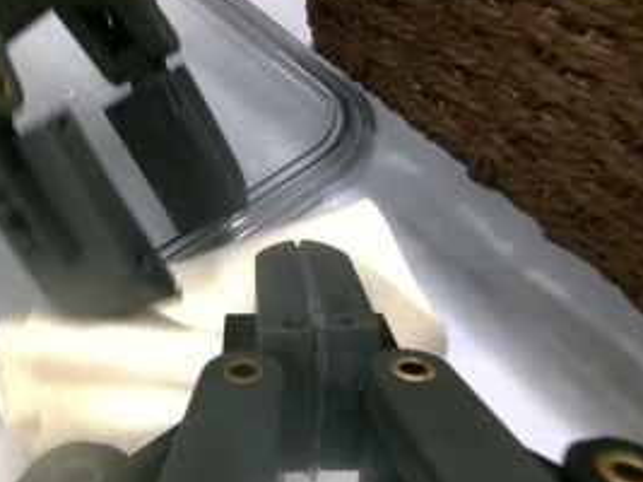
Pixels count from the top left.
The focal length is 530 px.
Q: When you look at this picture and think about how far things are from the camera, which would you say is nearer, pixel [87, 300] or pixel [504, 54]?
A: pixel [87, 300]
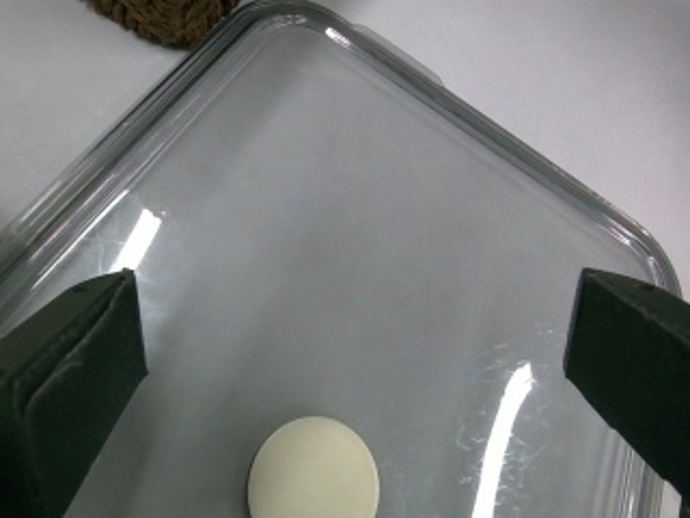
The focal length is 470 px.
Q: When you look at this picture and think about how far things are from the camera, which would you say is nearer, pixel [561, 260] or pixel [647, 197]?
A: pixel [561, 260]
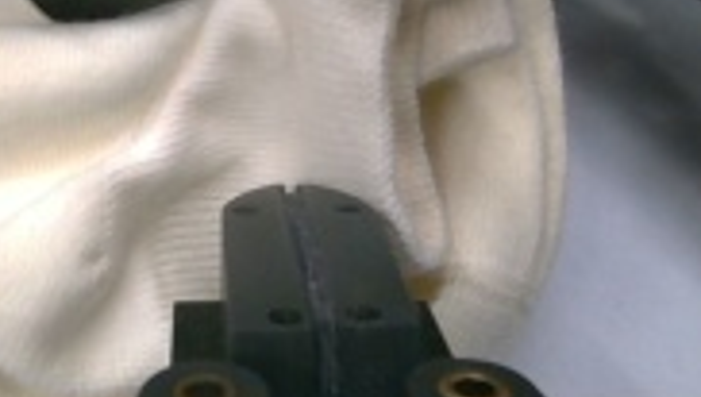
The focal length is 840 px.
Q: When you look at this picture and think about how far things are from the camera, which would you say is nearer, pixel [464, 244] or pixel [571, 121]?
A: pixel [464, 244]
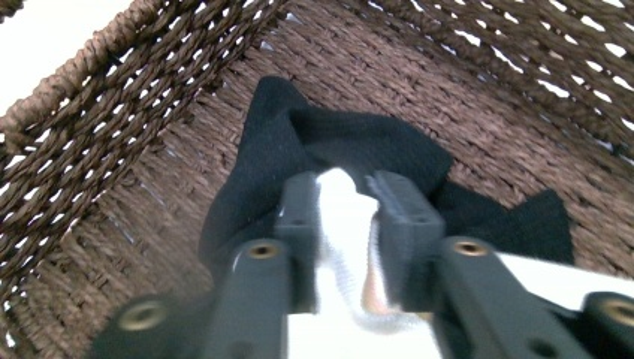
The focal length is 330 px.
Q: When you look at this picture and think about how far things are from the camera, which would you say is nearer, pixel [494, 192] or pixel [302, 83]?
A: pixel [494, 192]
